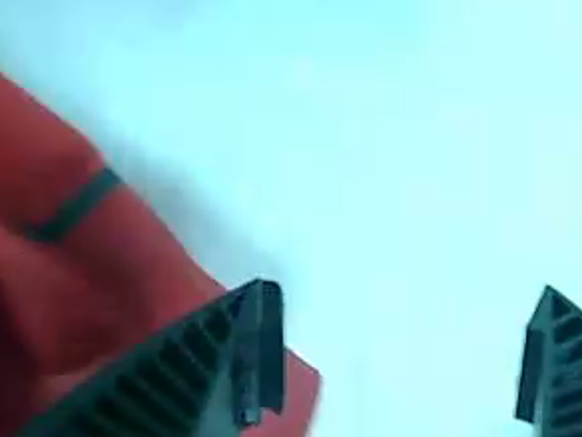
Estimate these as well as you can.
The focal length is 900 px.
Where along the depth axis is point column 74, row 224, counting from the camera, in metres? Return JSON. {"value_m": 0.17}
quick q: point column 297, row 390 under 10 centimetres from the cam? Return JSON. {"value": false}
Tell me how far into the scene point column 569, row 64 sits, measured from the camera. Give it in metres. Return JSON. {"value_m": 0.18}
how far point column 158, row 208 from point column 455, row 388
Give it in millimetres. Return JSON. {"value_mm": 74}
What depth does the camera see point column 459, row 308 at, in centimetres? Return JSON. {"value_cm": 19}
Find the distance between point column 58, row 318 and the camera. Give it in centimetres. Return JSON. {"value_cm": 17}
